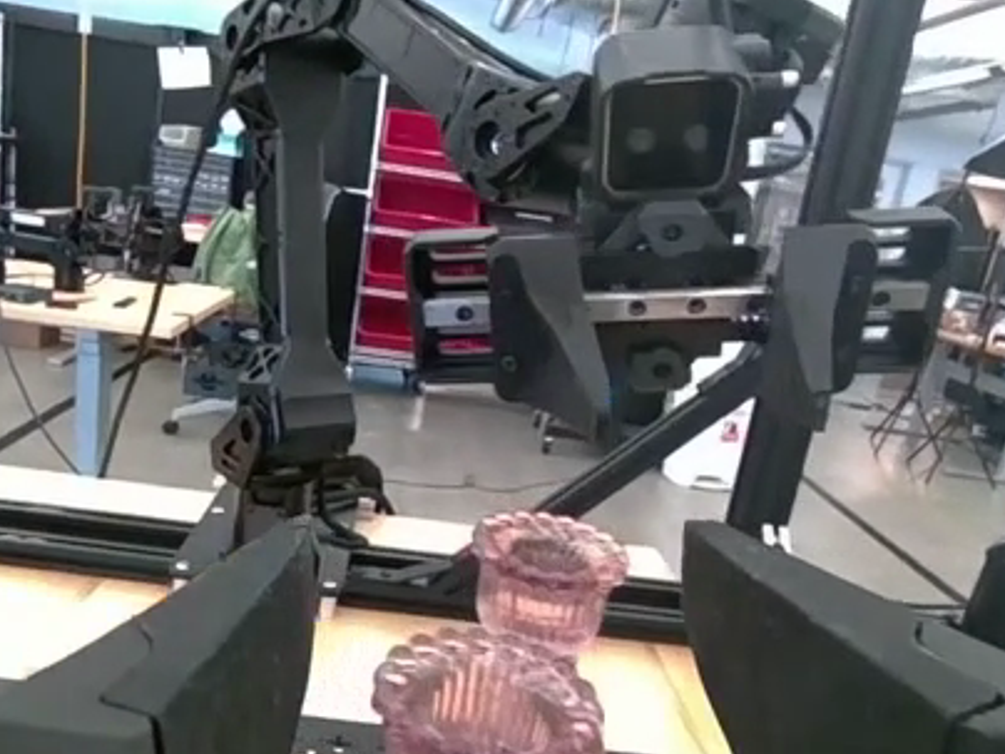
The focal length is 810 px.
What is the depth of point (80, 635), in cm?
51.5
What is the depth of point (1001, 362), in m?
4.16
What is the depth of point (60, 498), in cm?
68.8
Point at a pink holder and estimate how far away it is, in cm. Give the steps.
Pixel: (488, 710)
Opposite edges: (386, 745), (593, 745)
Size in pixels = 593 - 386 = 207 px
Actual size ≈ 3.3 cm
Distance = focal length · actual size / size in pixels = 810 · 3.3 / 207 = 12.9 cm
